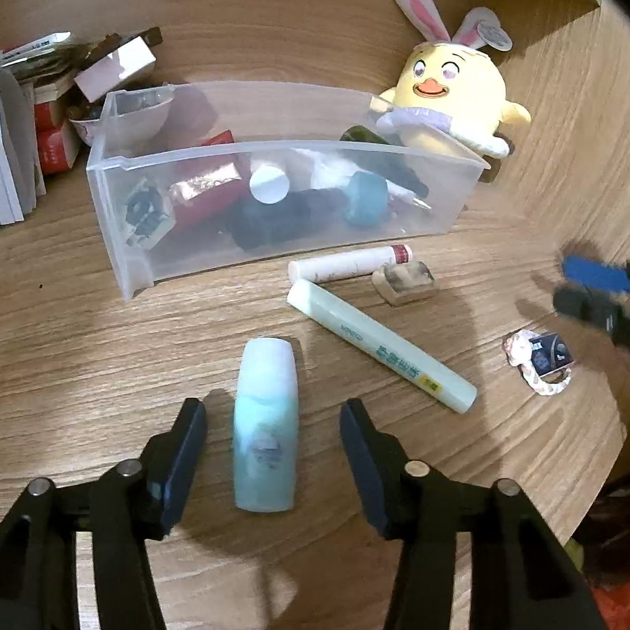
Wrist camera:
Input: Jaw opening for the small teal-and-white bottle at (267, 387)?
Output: 2.4 cm.
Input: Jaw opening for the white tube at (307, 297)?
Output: 1.5 cm.
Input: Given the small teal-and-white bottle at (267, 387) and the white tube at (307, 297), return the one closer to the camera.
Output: The small teal-and-white bottle.
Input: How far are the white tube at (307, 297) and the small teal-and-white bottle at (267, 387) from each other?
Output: 5.7 cm.
